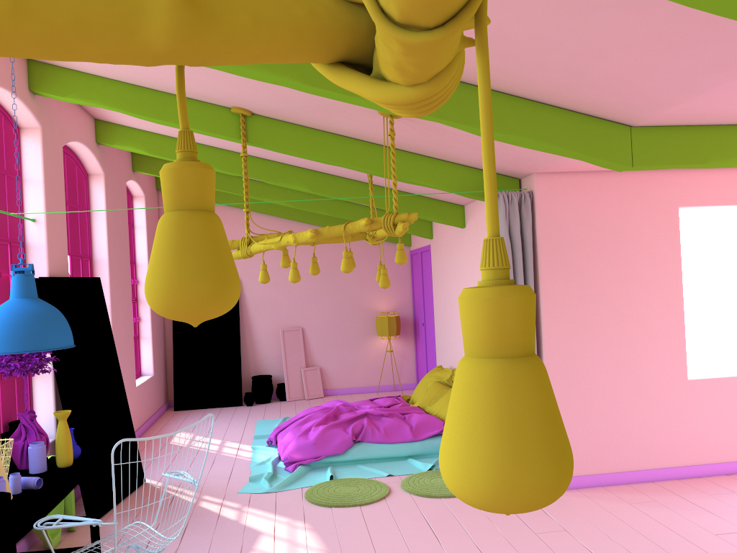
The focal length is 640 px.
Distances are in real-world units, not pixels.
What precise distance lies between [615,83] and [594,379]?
3.16 m

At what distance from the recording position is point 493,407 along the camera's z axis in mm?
457

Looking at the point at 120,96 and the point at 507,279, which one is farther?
the point at 120,96

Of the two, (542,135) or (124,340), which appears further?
(124,340)

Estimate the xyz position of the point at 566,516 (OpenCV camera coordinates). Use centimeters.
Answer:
(162, 191, 523)

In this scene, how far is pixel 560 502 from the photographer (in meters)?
5.55

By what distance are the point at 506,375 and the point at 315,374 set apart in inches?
441

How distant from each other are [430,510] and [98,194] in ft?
18.1

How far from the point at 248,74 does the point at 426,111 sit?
3503 millimetres

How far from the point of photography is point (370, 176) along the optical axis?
20.6 feet

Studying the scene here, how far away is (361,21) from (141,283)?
1019 centimetres

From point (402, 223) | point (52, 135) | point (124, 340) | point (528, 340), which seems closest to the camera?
point (528, 340)

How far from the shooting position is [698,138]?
4.26 m

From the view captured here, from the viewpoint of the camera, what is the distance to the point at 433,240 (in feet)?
32.7

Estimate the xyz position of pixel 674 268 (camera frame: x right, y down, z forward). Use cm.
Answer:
(290, -14, 605)

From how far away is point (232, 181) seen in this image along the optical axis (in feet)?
31.6

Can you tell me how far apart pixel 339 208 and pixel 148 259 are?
3.21m

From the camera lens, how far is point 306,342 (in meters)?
11.6

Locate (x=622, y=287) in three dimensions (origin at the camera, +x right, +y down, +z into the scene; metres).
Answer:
(2.38, 0.04, 5.98)

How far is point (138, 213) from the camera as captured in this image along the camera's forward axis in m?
10.2

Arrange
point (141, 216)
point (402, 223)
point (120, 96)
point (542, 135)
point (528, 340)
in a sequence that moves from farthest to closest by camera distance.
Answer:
point (141, 216), point (120, 96), point (402, 223), point (542, 135), point (528, 340)

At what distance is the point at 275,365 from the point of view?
11.5 metres

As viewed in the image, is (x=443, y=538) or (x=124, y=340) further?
(x=124, y=340)
